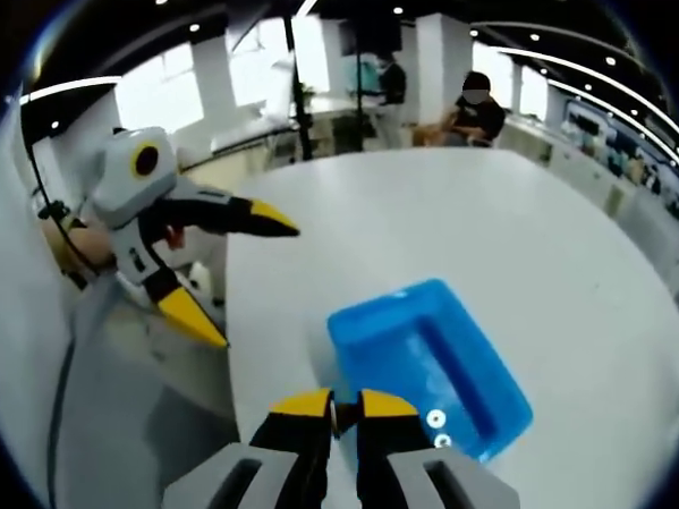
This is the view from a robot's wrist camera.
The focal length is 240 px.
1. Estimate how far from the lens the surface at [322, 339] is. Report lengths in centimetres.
24.6 centimetres.
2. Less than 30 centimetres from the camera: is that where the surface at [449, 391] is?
Yes.
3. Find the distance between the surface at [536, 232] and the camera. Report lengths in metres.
0.367 metres.
